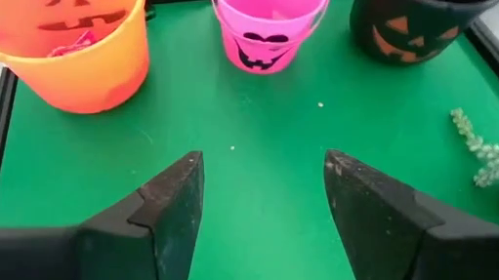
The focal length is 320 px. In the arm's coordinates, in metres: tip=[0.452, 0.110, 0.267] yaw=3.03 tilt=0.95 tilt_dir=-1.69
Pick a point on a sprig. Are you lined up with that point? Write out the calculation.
Sprig: at (498, 156)
Spot straight below the gripper: (239, 274)
Offset right in the image: about 0.327 m
Offset up in the image: about 0.133 m
Image right, in the arm's axes = (cos(yaw), sin(yaw)) = (cos(3.03), sin(3.03)) = (-0.994, 0.111)
Image up, in the arm's axes = (-sin(yaw), cos(yaw)) = (-0.111, -0.994)
Move = offset right * image right + offset up * image up = 0.327 * (-0.994, 0.111) + 0.133 * (-0.111, -0.994) = (-0.340, -0.096) m
Target = tip + move = (0.452, 0.110) + (-0.340, -0.096) = (0.112, 0.014) m
Distance to move = sqrt((-0.340)^2 + (-0.096)^2) = 0.353 m
Lined up (within 0.02 m)? 0.353 >= 0.02, so no
